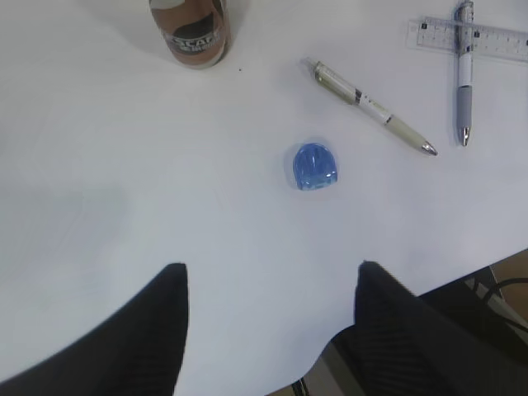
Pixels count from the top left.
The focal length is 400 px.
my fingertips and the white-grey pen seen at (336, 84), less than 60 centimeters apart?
Yes.
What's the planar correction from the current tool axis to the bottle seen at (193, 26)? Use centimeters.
5.6 centimeters to the left, 7.4 centimeters up.
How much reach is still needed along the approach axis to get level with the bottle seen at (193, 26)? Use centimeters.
22.1 centimeters.
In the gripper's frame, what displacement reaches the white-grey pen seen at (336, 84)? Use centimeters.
6.1 centimeters to the right, 2.5 centimeters up, 28.1 centimeters forward.
